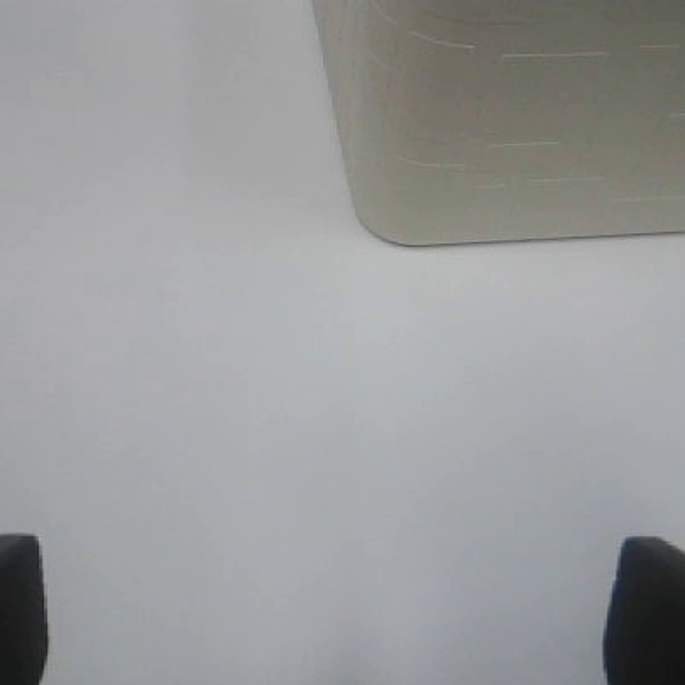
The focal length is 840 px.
- Lining up with the beige bin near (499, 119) — what's the left/right and up/down move for the gripper?
(a) 7.9cm right, 4.5cm down (b) 7.9cm left, 4.5cm up (c) 7.9cm left, 4.5cm down (d) 7.9cm right, 4.5cm up
- d
- Camera-to-beige bin range?
(a) 55.4cm (b) 36.4cm
- b
